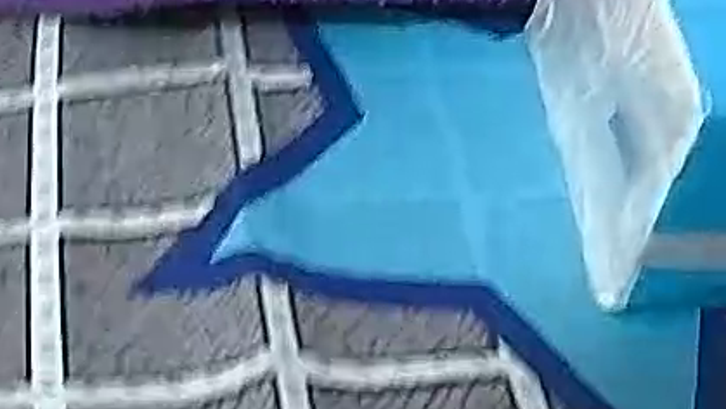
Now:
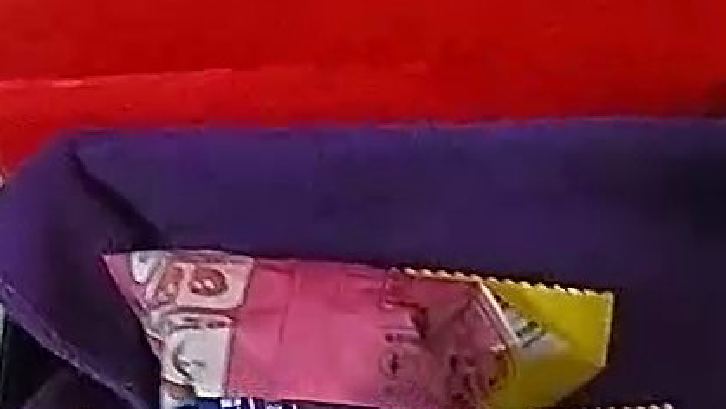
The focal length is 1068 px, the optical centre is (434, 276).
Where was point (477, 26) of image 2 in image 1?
out of view
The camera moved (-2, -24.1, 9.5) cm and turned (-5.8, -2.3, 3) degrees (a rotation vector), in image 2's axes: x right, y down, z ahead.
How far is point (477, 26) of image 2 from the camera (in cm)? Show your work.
Same point in image 1: out of view, so can't triangulate
Depth ≈ 22.4 cm
